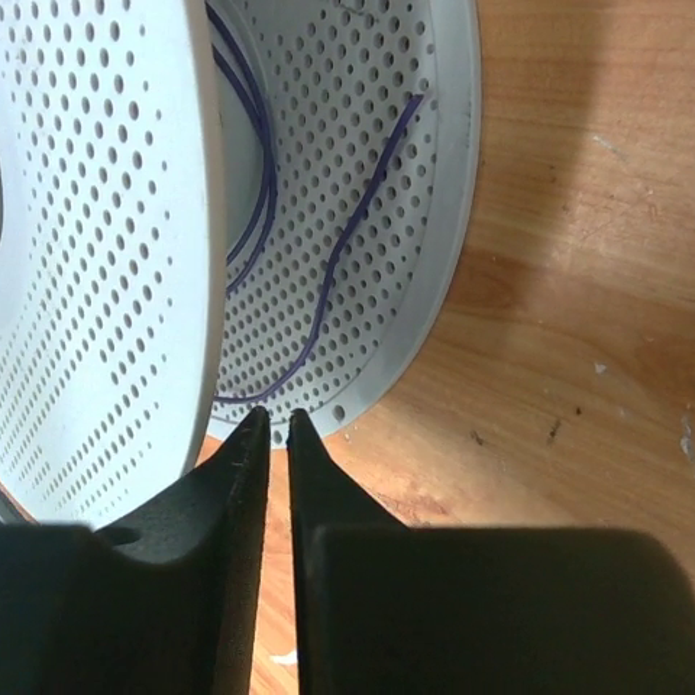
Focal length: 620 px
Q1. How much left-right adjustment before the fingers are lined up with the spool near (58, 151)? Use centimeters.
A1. 3.5 to the left

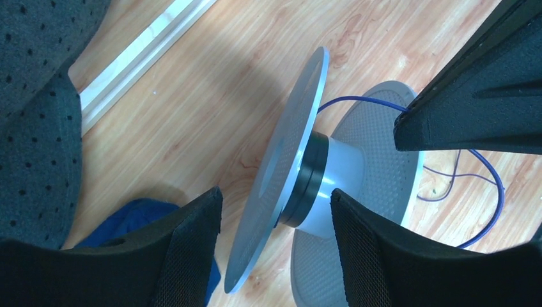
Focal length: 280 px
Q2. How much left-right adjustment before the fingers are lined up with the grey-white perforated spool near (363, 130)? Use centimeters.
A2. 7.3 to the right

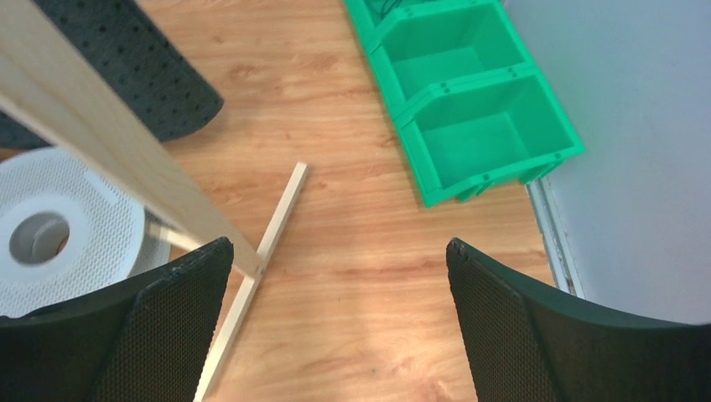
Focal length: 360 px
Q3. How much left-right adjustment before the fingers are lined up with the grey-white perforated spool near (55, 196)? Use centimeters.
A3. 29.7 to the left

